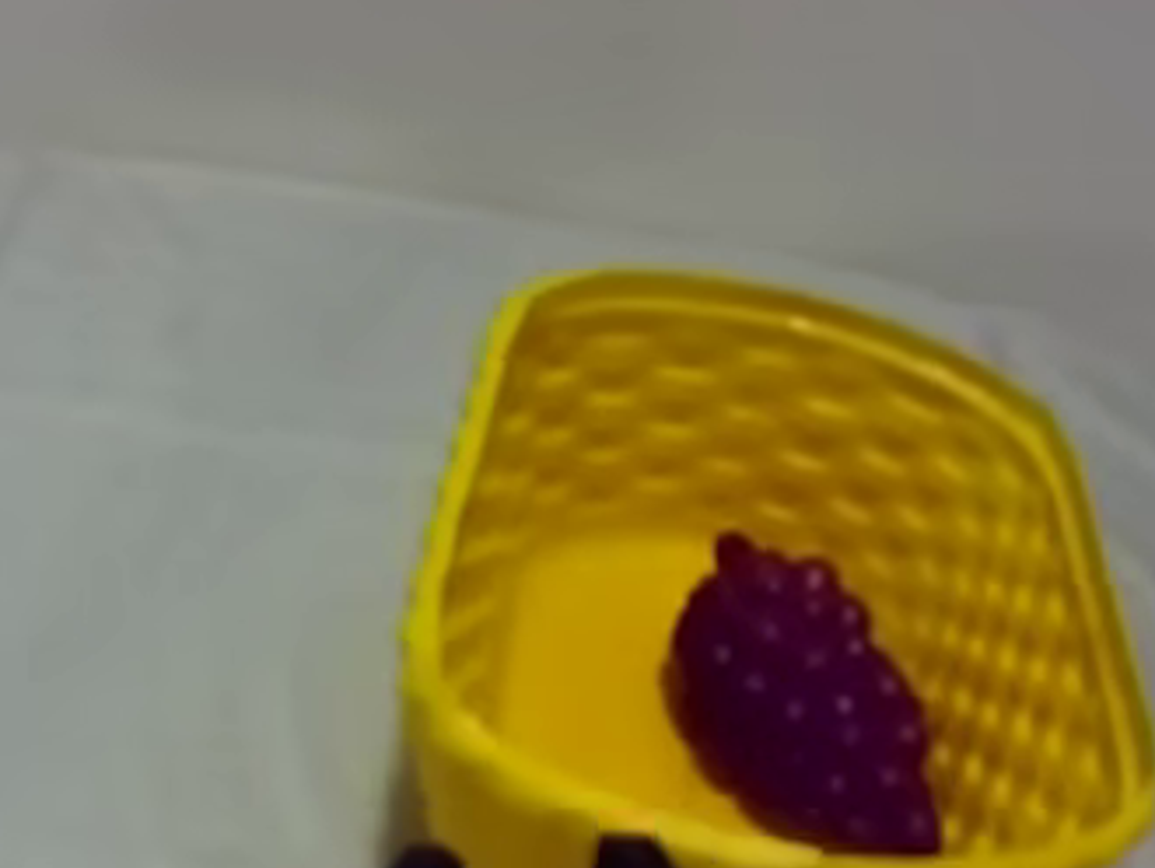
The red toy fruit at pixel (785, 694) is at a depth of 15.2 in.
